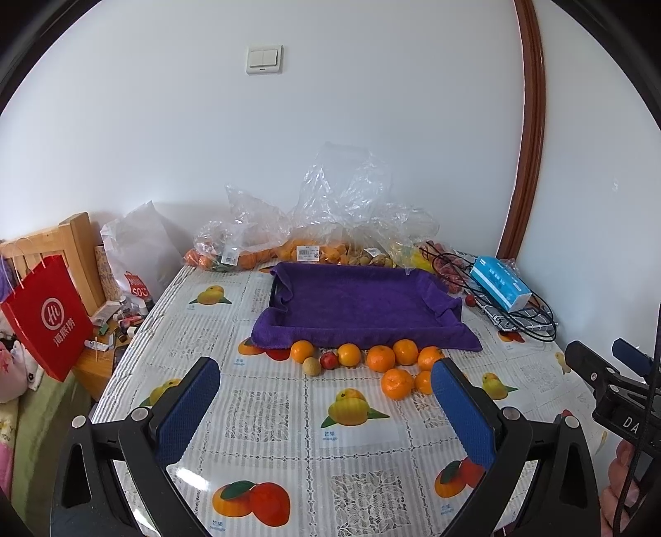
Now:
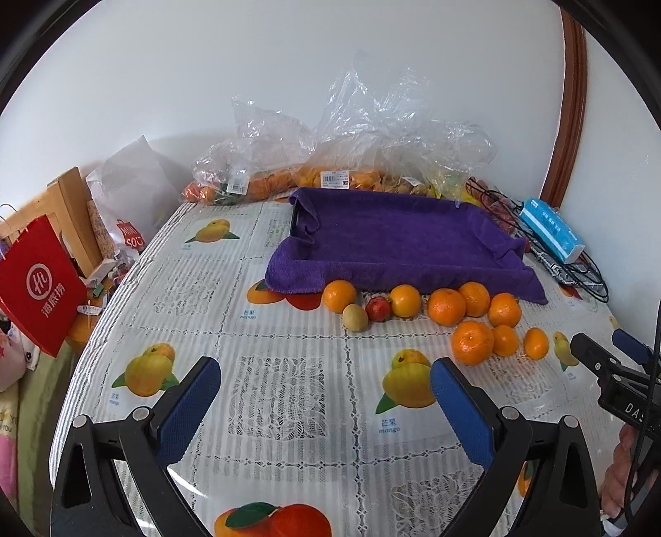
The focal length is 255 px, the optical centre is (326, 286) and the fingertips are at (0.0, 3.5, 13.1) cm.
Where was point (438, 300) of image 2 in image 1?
[373, 354]
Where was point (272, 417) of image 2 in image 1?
[254, 427]
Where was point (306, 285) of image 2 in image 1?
[279, 343]
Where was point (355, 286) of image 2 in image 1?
[313, 345]
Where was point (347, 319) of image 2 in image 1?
[306, 368]
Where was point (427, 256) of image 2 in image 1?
[377, 319]
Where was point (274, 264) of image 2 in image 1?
[257, 328]
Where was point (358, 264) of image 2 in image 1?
[317, 329]
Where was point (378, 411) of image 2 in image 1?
[322, 426]
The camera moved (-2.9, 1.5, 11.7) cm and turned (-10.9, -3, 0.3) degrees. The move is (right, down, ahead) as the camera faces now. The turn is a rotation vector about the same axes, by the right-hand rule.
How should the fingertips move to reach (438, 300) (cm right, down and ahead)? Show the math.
In image 1: (373, 354)
Lens distortion: too large to triangulate
Depth by eye ≈ 24.2 cm
Right of the camera ≈ 11.4 cm
Down from the camera ≈ 1.4 cm
Offset = (right, down, depth) - fingertips = (11.4, 1.4, 24.2) - (0.0, 3.5, 13.1) = (11.4, -2.1, 11.1) cm
Between the fingers? no
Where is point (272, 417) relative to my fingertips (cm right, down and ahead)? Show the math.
In image 1: (254, 427)
Lens distortion: too large to triangulate
Depth by eye ≈ 17.6 cm
Right of the camera ≈ -4.2 cm
Down from the camera ≈ 10.1 cm
Offset = (right, down, depth) - fingertips = (-4.2, 10.1, 17.6) - (0.0, 3.5, 13.1) = (-4.2, 6.6, 4.5) cm
Between the fingers? no
